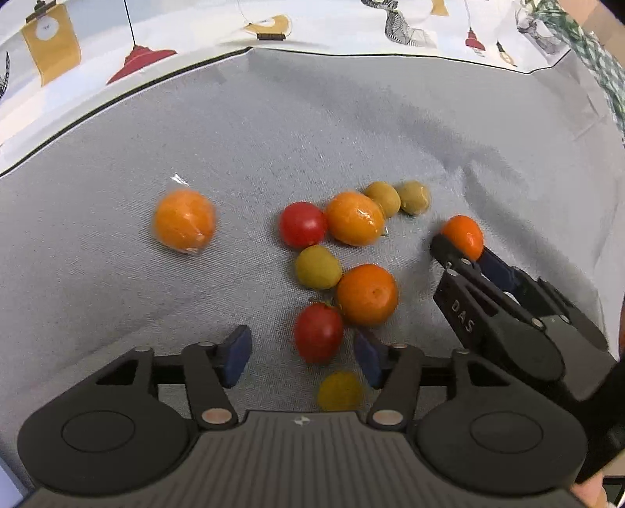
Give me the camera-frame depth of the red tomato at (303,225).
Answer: approx. 17.5 centimetres
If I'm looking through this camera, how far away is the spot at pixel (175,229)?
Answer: approx. 15.0 centimetres
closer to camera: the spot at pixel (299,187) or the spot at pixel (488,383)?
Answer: the spot at pixel (488,383)
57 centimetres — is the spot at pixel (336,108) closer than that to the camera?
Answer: yes
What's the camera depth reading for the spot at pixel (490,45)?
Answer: approx. 41.0 centimetres
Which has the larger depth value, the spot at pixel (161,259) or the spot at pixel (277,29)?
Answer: the spot at pixel (277,29)
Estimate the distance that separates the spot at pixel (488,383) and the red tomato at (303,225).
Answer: approx. 13.3 centimetres
